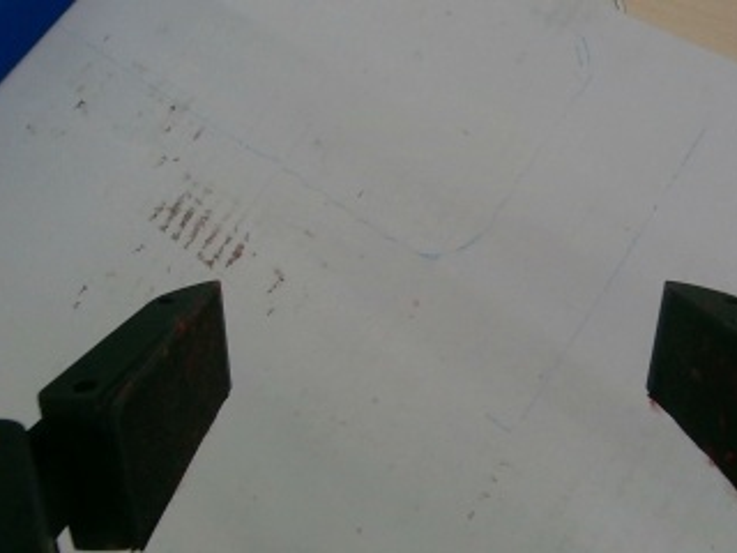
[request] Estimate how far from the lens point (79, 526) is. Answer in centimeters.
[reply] 6.7 cm
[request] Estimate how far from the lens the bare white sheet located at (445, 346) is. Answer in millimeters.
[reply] 302 mm
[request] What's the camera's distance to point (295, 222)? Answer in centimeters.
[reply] 34.4 cm
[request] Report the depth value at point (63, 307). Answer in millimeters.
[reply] 359 mm
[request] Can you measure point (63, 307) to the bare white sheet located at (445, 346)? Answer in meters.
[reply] 0.269 m
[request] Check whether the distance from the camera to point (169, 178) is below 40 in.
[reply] yep
